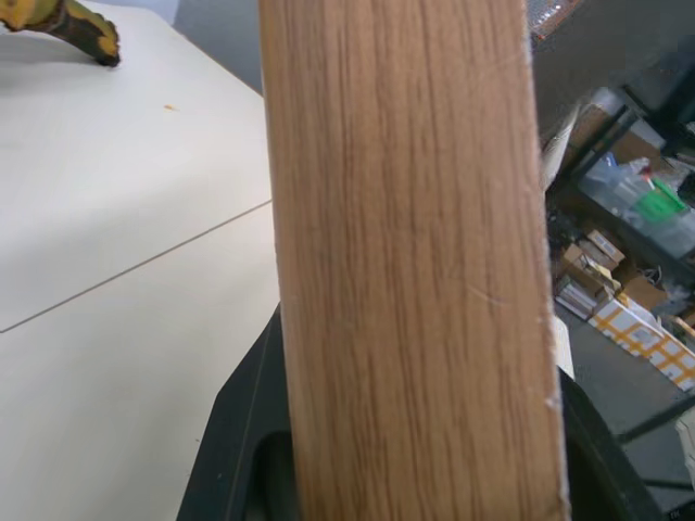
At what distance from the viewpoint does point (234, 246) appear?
13.93 inches

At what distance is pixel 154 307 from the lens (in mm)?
271

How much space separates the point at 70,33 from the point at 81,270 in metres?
0.277

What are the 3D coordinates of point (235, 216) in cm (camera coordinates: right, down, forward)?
(-9.9, -4.1, 38.6)

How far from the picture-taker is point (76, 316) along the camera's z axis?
0.239m

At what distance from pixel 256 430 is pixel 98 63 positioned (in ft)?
1.742

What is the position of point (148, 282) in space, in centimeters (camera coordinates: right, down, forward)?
(-13.0, 1.3, 28.2)

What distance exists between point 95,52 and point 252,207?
24.0cm

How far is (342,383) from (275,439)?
14 millimetres

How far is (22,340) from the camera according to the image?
216mm

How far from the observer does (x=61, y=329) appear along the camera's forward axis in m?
0.230

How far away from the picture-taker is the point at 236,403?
67 mm

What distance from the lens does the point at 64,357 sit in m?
0.220

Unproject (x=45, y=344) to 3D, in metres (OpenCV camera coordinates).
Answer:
(-0.155, 0.042, 0.220)

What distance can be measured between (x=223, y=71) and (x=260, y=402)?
68.1 cm

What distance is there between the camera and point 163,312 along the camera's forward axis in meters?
0.272

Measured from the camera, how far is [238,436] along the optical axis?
62 millimetres
